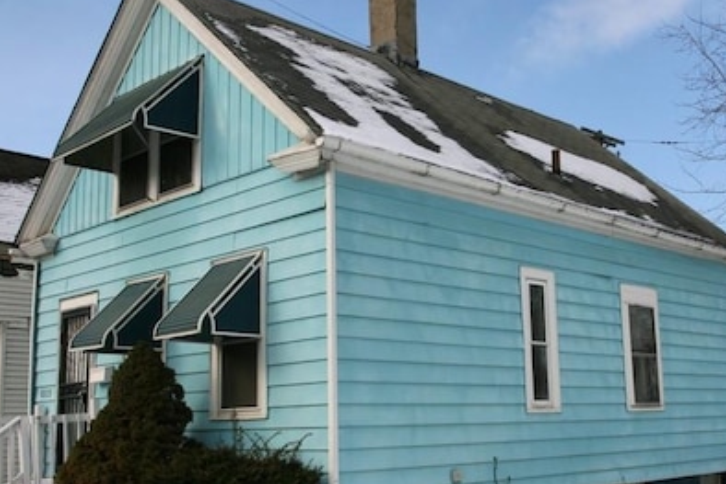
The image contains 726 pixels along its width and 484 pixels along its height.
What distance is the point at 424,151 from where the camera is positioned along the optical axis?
992cm

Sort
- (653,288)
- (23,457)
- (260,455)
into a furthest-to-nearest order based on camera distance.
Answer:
1. (653,288)
2. (23,457)
3. (260,455)

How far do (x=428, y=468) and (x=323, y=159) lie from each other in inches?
131

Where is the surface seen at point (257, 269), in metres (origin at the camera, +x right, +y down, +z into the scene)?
(-1.09, 0.29, 9.27)

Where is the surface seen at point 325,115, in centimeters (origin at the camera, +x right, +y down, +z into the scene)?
(-39, -131, 933)

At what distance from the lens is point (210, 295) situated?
9.02m

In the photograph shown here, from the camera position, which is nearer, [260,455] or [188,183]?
[260,455]

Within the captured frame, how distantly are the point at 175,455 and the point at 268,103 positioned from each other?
374 cm

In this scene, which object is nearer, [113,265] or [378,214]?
[378,214]

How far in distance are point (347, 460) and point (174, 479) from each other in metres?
1.58

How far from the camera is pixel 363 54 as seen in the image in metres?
14.5

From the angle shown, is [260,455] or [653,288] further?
[653,288]

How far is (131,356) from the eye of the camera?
9639mm

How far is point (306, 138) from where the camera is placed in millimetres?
8766

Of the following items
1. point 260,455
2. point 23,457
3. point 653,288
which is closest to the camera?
point 260,455

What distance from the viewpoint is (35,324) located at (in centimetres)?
1333

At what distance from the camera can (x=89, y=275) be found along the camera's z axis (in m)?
12.4

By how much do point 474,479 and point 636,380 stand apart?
393 cm

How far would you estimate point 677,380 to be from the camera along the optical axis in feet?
43.0

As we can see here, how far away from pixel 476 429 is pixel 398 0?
8433mm

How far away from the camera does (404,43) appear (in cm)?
1548

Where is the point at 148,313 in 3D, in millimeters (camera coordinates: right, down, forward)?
(-2505, 842, 10530)

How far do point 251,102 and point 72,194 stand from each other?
14.4ft
